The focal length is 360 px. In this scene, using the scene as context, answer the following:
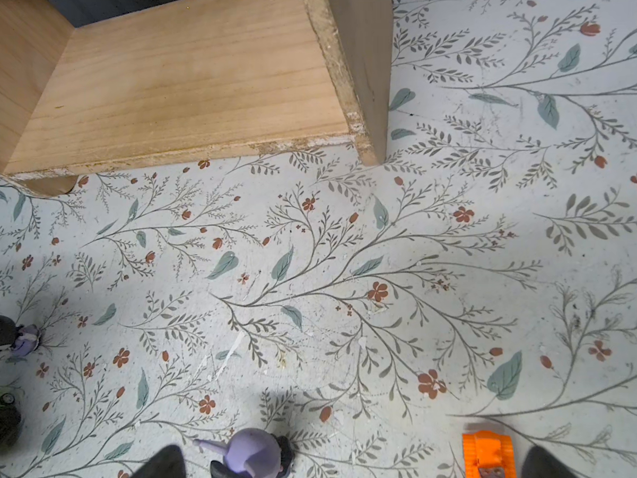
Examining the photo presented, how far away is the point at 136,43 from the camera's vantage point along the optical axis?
1.375 feet

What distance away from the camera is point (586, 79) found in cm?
28.7

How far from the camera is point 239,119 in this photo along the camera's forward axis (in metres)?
0.314

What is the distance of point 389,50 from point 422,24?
55 millimetres

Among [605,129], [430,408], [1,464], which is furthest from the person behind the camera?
[1,464]

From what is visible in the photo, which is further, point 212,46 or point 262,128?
point 212,46

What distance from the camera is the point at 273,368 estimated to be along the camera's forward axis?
286 mm

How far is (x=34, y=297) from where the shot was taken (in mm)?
416

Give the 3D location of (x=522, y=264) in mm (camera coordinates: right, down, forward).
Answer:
(150, 18, 248)

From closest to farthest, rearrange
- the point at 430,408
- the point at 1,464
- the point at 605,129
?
1. the point at 430,408
2. the point at 605,129
3. the point at 1,464

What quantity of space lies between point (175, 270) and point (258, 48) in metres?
0.210

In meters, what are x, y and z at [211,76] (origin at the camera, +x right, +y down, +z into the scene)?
(-0.097, -0.139, 0.351)

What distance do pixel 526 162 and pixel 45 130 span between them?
1.550 feet

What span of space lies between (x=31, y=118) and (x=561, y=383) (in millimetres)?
556

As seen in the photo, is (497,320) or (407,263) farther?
(407,263)

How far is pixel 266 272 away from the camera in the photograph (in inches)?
12.78

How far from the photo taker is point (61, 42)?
469 millimetres

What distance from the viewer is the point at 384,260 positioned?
289 mm

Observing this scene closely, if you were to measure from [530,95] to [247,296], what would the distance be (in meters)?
0.297

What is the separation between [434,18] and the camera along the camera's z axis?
376 millimetres

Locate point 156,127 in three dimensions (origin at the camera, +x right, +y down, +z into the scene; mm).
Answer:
(-145, -94, 349)

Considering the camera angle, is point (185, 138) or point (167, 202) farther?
point (167, 202)

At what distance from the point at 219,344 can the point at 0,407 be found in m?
0.209
